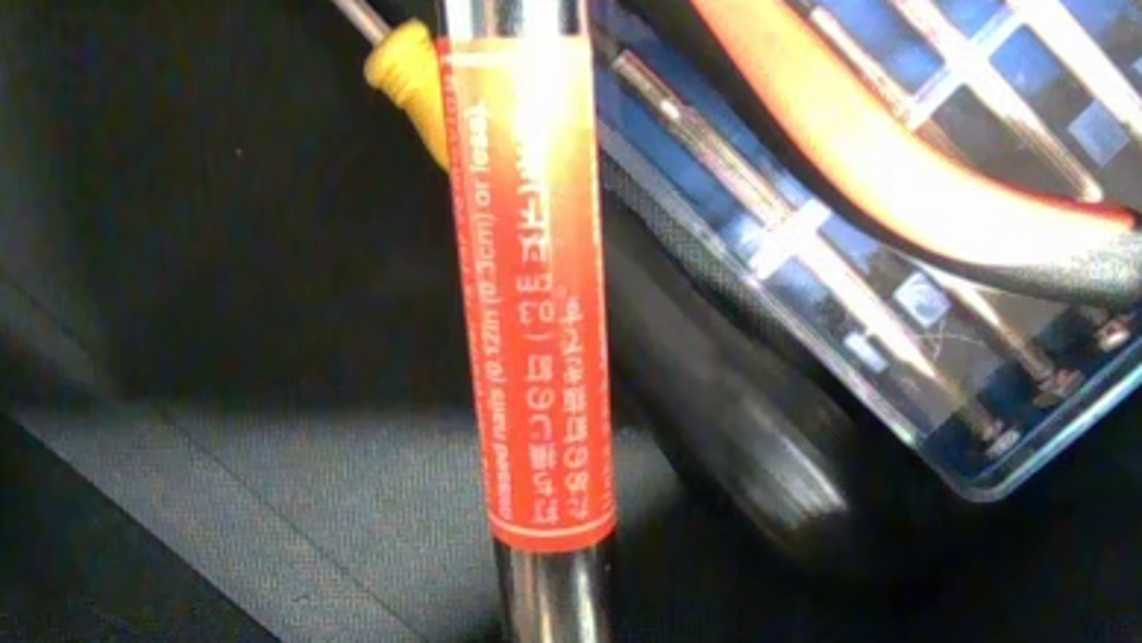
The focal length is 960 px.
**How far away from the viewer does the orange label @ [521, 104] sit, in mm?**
Approx. 60 mm.

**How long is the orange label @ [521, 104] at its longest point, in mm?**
Approx. 35 mm.

